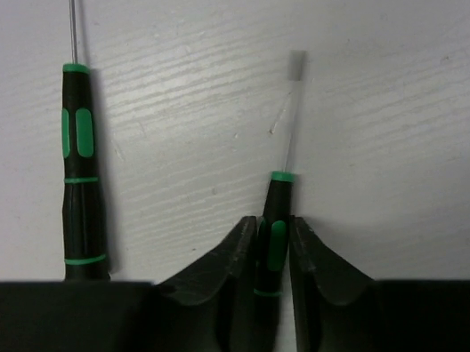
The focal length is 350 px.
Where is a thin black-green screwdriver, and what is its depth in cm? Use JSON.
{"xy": [273, 228], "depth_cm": 14.4}
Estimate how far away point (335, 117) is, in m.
0.144
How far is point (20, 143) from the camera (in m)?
0.163
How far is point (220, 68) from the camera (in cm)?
14.8
